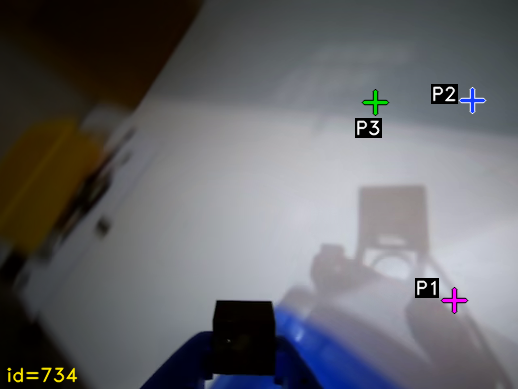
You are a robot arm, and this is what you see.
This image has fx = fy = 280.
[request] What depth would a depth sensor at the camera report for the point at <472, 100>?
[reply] Approximately 22.3 cm
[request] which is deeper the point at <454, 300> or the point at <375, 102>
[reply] The point at <375, 102>
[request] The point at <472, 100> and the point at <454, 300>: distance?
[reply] Approximately 15.6 cm
